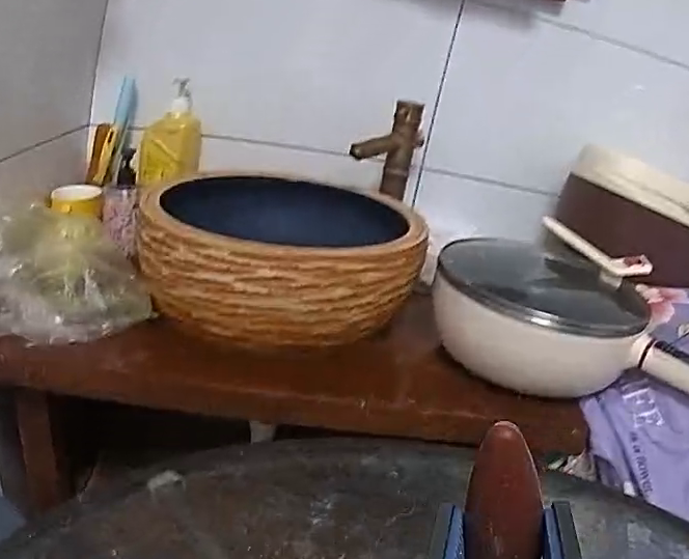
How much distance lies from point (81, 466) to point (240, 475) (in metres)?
0.385

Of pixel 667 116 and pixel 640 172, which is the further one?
pixel 667 116

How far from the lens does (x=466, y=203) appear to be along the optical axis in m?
1.088

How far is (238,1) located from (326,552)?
85.1 centimetres

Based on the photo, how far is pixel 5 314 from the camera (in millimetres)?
707

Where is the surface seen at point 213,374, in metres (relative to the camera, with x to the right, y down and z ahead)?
(-0.149, 0.102, 0.698)

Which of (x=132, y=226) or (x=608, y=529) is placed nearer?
(x=608, y=529)

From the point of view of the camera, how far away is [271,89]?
1.024 metres

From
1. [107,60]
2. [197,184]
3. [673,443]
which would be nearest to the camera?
[673,443]

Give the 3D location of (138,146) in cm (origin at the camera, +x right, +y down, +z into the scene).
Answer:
(-36.3, -23.0, 104.8)

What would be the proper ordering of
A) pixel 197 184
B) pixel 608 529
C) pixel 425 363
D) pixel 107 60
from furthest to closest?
pixel 107 60
pixel 197 184
pixel 425 363
pixel 608 529

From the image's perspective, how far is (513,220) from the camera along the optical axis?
109.8 cm

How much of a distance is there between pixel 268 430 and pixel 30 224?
15.67 inches

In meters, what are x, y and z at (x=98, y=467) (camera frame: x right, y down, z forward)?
(-0.364, 0.249, 0.836)

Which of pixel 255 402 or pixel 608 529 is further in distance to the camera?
pixel 255 402

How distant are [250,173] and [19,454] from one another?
1.787ft

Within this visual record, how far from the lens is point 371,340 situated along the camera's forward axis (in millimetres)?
827

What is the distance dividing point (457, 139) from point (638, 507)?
27.00 inches

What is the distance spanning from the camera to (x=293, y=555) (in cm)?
46.6

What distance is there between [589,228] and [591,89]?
0.960 ft

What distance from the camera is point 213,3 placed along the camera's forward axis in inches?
38.33

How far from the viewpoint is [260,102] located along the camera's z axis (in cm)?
103.2

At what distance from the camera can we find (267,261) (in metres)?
0.666
